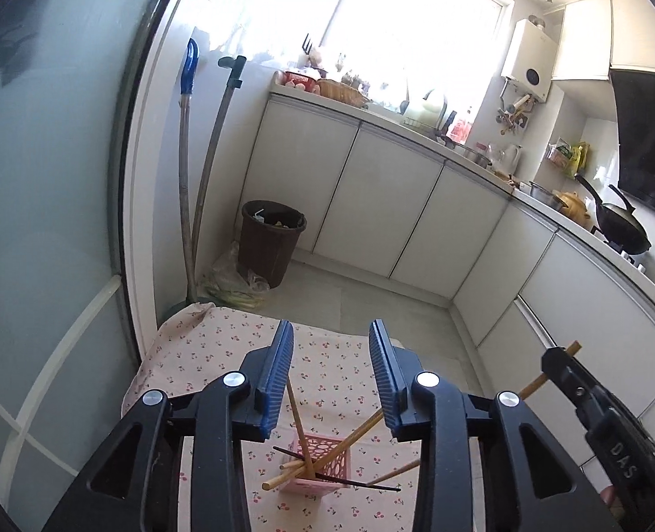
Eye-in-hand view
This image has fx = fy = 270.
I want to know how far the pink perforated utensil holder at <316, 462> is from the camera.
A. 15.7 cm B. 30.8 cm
B. 30.8 cm
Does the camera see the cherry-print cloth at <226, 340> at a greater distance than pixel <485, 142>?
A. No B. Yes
A. No
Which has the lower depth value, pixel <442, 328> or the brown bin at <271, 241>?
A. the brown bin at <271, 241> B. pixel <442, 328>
A. the brown bin at <271, 241>
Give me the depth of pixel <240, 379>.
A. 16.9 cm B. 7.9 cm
B. 7.9 cm
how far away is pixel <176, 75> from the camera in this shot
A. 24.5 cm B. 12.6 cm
A. 24.5 cm
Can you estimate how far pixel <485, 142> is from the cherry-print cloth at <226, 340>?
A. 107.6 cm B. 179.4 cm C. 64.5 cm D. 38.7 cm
B. 179.4 cm
